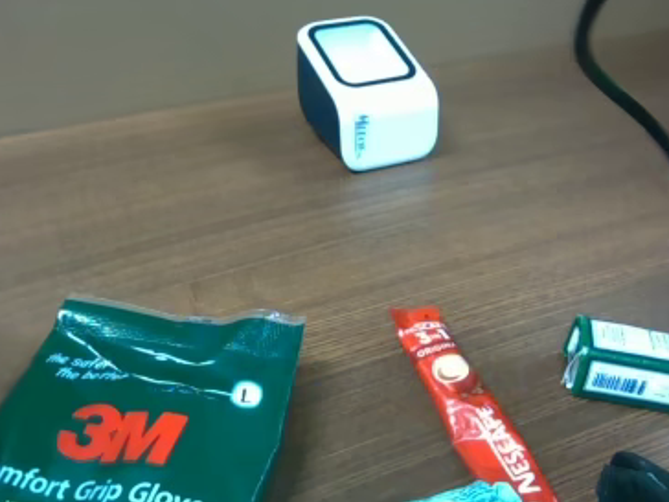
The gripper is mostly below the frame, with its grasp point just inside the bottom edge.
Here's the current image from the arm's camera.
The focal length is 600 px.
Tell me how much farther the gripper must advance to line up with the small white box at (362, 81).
41.7 centimetres.

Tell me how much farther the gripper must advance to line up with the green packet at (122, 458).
12.2 centimetres.

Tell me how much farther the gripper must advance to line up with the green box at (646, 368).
16.3 centimetres.

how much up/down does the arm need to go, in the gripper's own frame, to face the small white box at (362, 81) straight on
Up: 0.4 centimetres.

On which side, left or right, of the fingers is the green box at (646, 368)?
Right.

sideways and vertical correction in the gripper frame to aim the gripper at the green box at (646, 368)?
Right: 16.7 centimetres, down: 9.0 centimetres.

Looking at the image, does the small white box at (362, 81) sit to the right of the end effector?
Yep.

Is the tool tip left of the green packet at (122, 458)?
Nope.

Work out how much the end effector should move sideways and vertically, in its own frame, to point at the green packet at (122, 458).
Left: 7.3 centimetres, down: 10.8 centimetres.

